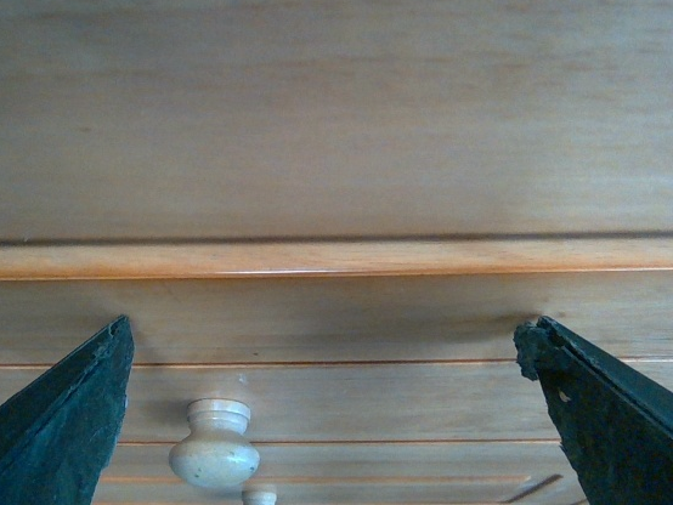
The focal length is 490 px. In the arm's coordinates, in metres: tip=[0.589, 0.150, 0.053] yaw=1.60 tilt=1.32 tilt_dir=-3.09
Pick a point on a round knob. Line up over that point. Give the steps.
Round knob: pixel (215, 457)
Spot straight below the gripper: (323, 328)
Gap right in the image ~ -0.028 m
Gap up in the image ~ -0.012 m
Image right, in the arm's axes = (cos(yaw), sin(yaw)) = (cos(1.60), sin(1.60)) = (-0.029, 1.000)
Image up, in the arm's axes = (-sin(yaw), cos(yaw)) = (-1.000, -0.029)
Move = gap right * image right + gap up * image up = -0.028 * (-0.029, 1.000) + (-0.012) * (-1.000, -0.029) = (0.013, -0.028) m
Target = tip + move = (0.589, 0.150) + (0.013, -0.028) = (0.602, 0.122) m
Distance to move = sqrt(0.013**2 + (-0.028)**2) = 0.031 m
Lined up before the move (within 0.02 m)? 0.031 >= 0.02, so no
